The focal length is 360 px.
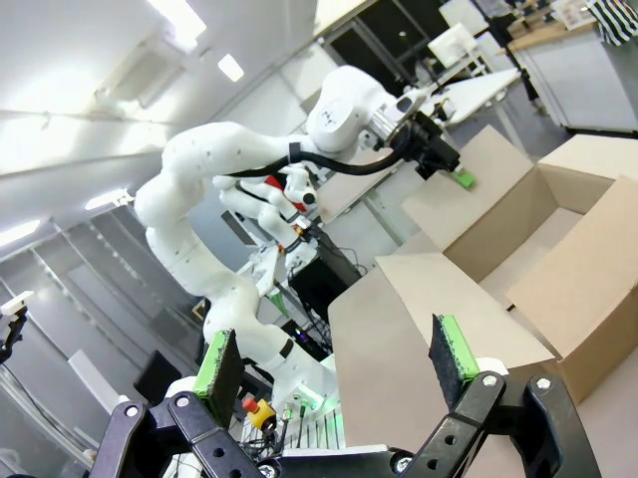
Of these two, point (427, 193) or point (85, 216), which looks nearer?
point (427, 193)

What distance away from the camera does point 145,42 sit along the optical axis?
205.9cm

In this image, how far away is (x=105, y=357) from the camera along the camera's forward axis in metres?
2.724

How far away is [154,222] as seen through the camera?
74.4 cm

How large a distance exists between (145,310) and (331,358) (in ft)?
10.688

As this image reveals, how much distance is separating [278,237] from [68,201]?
2.352 metres

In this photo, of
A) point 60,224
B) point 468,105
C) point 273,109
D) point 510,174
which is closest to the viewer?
point 510,174

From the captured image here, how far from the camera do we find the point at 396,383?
0.591 meters

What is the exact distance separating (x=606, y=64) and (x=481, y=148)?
1.708m

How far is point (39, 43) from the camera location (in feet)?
4.231

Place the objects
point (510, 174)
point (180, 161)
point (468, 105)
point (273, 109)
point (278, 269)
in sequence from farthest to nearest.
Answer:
point (273, 109), point (278, 269), point (468, 105), point (180, 161), point (510, 174)

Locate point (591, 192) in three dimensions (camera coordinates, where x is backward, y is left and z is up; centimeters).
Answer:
(-46.7, -43.9, 8.7)

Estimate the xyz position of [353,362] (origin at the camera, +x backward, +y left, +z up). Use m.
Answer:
(-0.738, -0.072, -0.244)

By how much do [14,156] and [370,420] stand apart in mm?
2622

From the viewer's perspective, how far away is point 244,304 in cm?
85.3

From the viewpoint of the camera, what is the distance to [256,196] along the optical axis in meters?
2.114

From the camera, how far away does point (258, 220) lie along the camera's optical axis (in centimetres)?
208.2

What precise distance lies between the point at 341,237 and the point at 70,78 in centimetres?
259.8

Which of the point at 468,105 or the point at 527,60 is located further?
the point at 527,60

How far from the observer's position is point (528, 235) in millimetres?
613

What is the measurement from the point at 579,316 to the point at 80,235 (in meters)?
4.222

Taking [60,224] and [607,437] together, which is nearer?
[607,437]

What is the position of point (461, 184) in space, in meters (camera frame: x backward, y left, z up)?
(-0.619, -0.257, 0.113)
